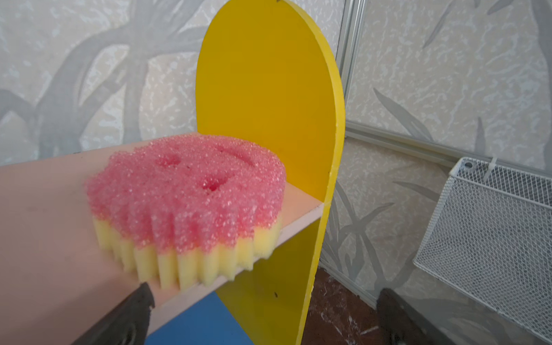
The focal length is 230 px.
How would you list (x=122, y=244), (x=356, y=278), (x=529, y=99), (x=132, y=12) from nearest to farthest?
1. (x=122, y=244)
2. (x=132, y=12)
3. (x=529, y=99)
4. (x=356, y=278)

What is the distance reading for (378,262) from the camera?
62.5 centimetres

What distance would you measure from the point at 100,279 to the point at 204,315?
305mm

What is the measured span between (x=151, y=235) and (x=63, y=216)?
90 millimetres

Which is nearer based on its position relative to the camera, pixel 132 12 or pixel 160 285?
pixel 160 285

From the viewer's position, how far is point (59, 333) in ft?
0.28

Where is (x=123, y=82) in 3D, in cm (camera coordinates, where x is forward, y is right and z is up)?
(26.3, -18.1, 10.0)

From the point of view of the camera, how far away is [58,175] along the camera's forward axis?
180 millimetres

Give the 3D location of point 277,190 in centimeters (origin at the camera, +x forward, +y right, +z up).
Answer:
(12.4, 0.0, -0.9)

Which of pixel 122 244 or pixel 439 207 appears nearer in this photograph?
pixel 122 244

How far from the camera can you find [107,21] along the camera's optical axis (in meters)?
0.23

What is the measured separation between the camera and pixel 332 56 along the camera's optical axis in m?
0.16

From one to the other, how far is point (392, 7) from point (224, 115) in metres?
0.43

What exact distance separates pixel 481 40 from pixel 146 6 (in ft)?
1.65

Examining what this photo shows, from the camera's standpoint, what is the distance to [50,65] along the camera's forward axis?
0.702ft

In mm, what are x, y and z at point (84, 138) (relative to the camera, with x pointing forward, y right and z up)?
(254, -222, 37)

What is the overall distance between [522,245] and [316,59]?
48.4 centimetres

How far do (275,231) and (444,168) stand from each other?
0.48 meters

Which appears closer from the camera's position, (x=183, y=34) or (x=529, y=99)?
(x=183, y=34)

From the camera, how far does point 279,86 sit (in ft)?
0.62

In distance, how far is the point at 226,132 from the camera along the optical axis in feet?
0.85

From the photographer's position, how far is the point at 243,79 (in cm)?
21.6

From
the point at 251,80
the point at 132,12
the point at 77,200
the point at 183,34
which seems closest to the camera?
the point at 77,200
